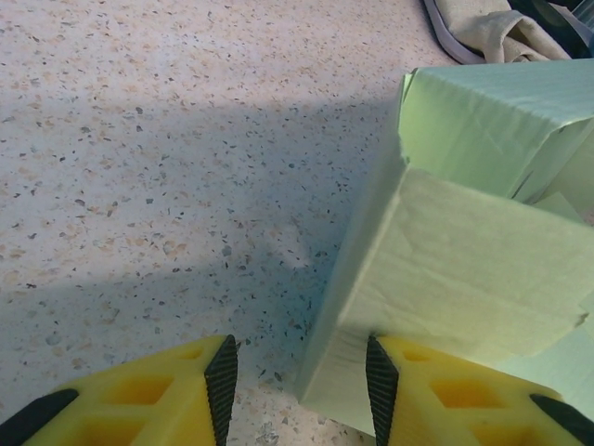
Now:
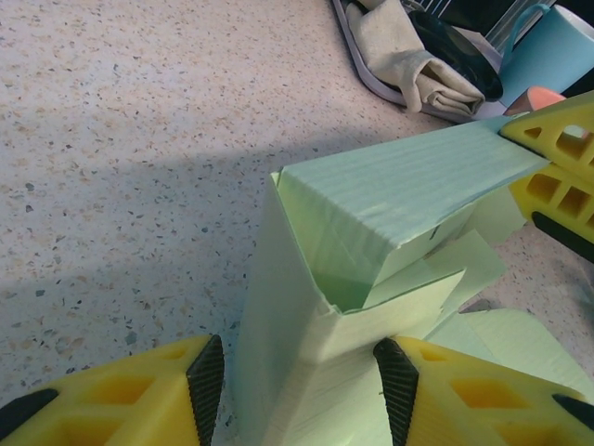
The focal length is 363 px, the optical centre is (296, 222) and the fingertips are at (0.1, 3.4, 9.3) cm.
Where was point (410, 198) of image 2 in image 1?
[556, 96]
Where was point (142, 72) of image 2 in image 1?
[233, 20]
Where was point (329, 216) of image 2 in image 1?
[473, 107]
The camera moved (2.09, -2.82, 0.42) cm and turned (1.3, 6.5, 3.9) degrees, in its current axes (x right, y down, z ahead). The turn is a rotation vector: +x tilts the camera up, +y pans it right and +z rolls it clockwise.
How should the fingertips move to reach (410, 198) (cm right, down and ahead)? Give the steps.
In image 1: (556, 96)
Lens distortion: small
Without the rotation = (556, 96) rotated by (-1.3, -6.5, -3.9) degrees = (489, 99)
Disparity in y = 99 − 198 = -99 px
Pixels from centre = 99 − 222 = -123 px
Depth = (focal length × move down − pixels from centre × move ahead) ÷ disparity = (363 × (-2.82) − (-123) × 0.42) ÷ (-99) = (-1023.66 − (-51.66)) ÷ (-99) = -972 ÷ (-99) = 9.8 cm
Right of the camera = (x − centre x) × depth ÷ focal length = (410 − 296) × 9.8 ÷ 363 = 3.1 cm
Down from the camera = (y − centre y) × depth ÷ focal length = (198 − 222) × 9.8 ÷ 363 = -0.6 cm
Offset = (right, down, depth) − fingertips = (3.1, -0.6, 9.8) − (0.1, 3.4, 9.3) = (3.0, -4.0, 0.5) cm
Would closing now pinch that exact spot? no
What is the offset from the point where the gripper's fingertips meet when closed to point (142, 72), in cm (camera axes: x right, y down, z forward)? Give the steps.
In image 1: (233, 20)
Lens distortion: small
Without the rotation = (233, 20) rotated by (-1.3, -6.5, -3.9) degrees = (177, 31)
Disparity in y = 31 − 72 = -41 px
Pixels from centre = 31 − 222 = -191 px
Depth = (focal length × move down − pixels from centre × move ahead) ÷ disparity = (363 × (-2.82) − (-191) × 0.42) ÷ (-41) = (-1023.66 − (-80.22)) ÷ (-41) = -943.44 ÷ (-41) = 23.0 cm
Right of the camera ≈ -9.9 cm
Down from the camera ≈ -9.6 cm
Offset = (right, down, depth) − fingertips = (-9.9, -9.6, 23.0) − (0.1, 3.4, 9.3) = (-10.0, -13.0, 13.7) cm
Would closing now pinch that exact spot? no
